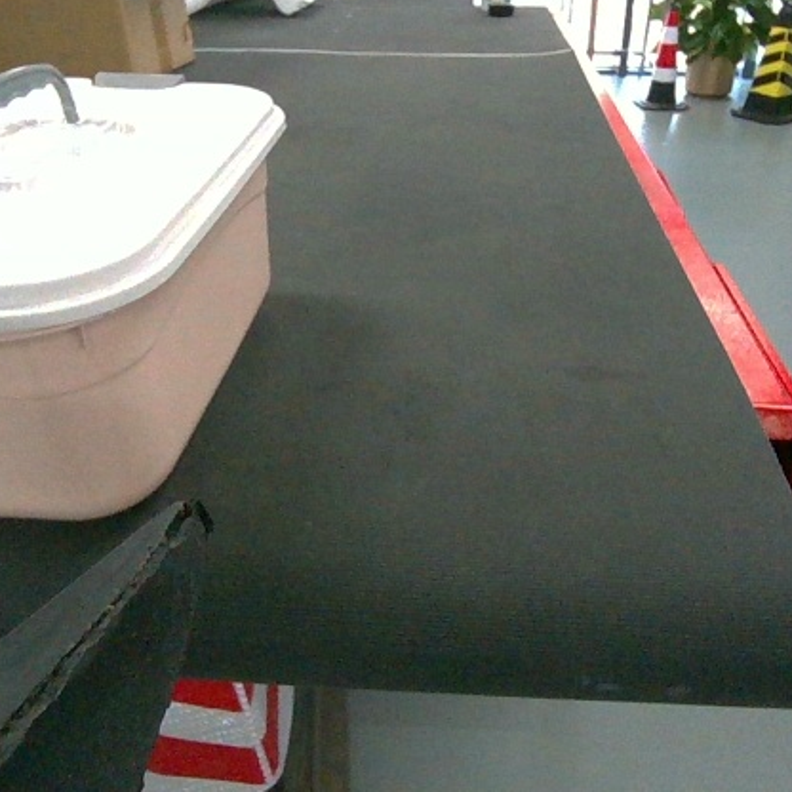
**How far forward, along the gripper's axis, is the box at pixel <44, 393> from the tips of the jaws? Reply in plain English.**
20.2 cm.

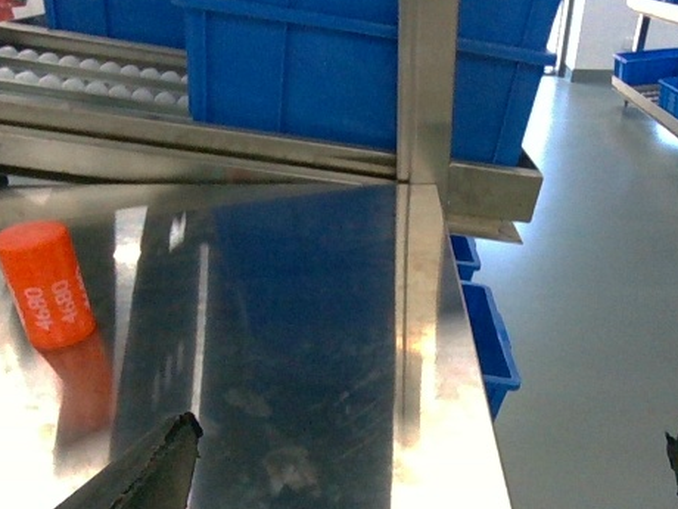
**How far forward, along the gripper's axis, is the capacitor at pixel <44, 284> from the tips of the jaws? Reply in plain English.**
27.8 cm.

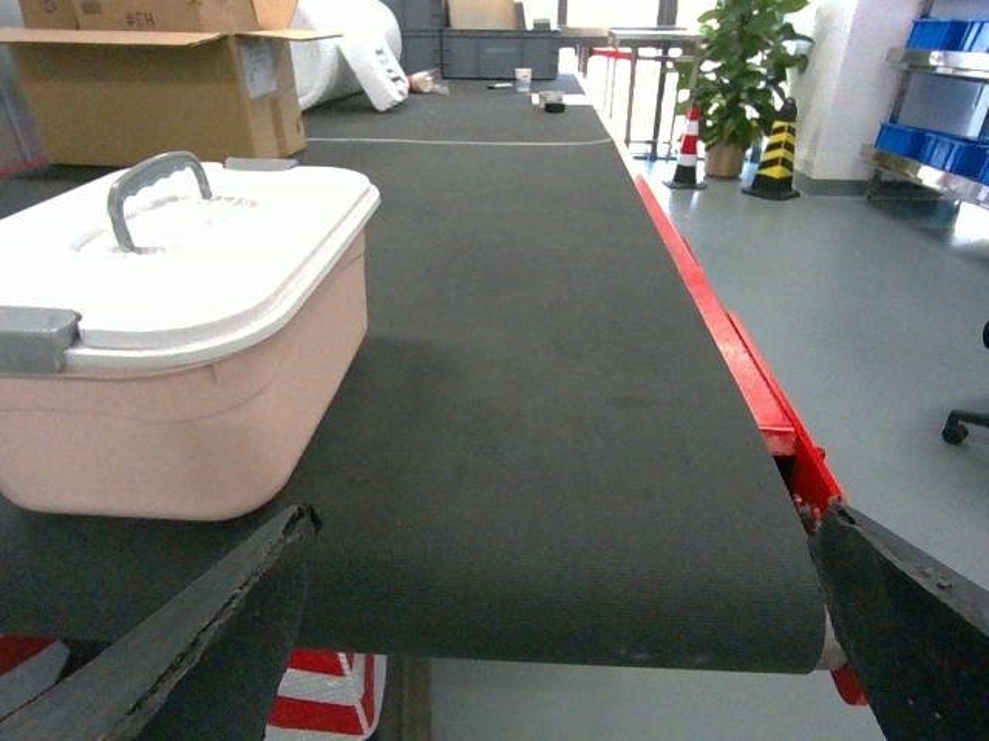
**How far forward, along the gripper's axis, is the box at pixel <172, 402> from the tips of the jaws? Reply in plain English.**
19.9 cm.

